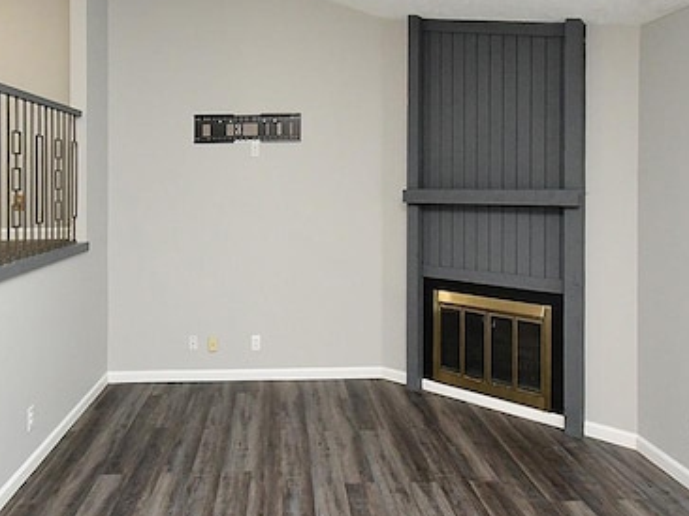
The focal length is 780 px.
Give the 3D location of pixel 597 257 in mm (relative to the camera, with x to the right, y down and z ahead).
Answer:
(1412, -7, 4430)

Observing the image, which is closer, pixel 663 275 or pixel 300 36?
pixel 663 275

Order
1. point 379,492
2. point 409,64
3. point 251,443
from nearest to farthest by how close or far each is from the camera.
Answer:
point 379,492 → point 251,443 → point 409,64

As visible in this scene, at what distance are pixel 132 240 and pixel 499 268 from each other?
8.35ft

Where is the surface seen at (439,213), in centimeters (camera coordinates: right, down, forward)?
(62, -29, 519)

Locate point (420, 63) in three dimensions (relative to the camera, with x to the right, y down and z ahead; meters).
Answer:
(0.49, -1.27, 5.09)

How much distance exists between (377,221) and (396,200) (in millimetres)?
204

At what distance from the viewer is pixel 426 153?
5195 millimetres

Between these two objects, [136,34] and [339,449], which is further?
[136,34]

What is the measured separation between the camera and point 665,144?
12.9 feet

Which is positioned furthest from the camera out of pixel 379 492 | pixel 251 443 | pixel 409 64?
pixel 409 64

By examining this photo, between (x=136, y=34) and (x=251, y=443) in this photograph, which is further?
(x=136, y=34)

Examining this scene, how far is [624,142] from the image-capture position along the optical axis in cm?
429

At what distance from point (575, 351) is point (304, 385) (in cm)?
191

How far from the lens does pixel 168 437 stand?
171 inches

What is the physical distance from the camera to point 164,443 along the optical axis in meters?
4.24

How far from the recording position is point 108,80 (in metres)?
5.41

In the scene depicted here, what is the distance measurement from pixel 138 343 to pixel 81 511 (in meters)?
2.31

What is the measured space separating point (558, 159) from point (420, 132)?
97 centimetres

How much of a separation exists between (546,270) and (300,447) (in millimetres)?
1780

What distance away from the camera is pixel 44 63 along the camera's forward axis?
5457 mm

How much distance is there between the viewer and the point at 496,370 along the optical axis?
16.2ft

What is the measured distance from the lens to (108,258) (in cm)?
549
